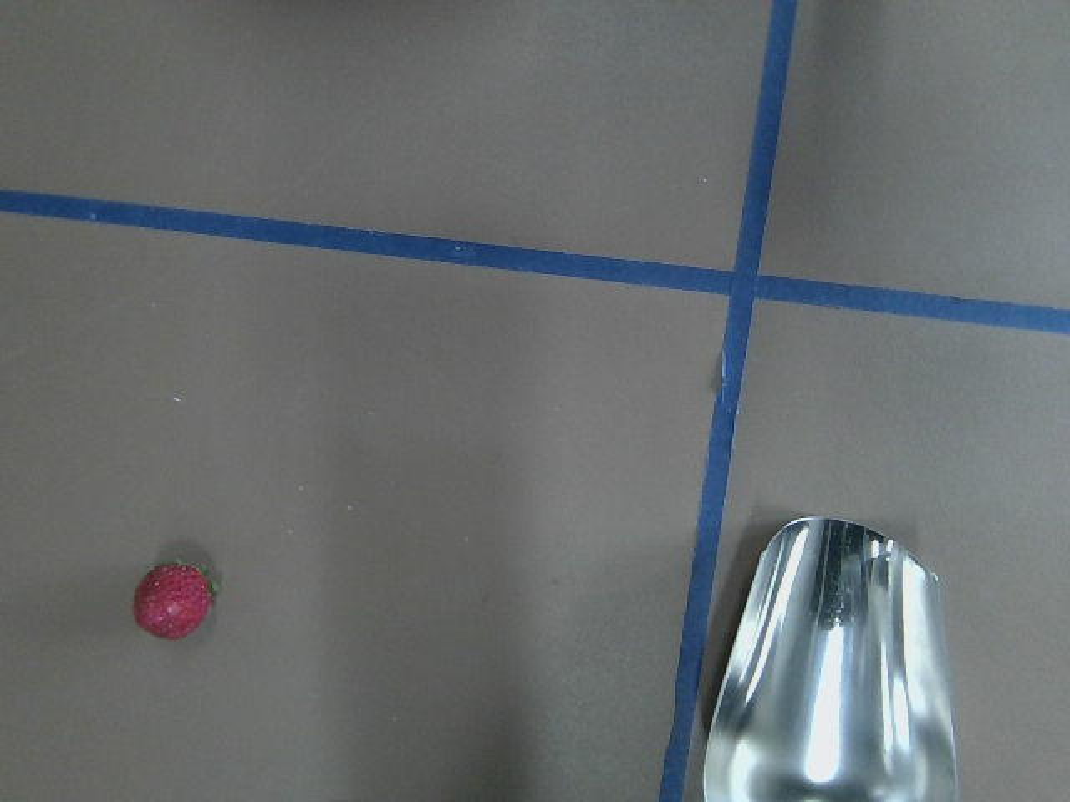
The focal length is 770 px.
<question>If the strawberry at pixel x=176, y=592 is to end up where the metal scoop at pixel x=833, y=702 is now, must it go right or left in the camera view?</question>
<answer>Right.</answer>
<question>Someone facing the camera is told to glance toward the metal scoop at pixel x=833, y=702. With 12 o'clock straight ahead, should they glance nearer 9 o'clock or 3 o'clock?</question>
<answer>9 o'clock.</answer>
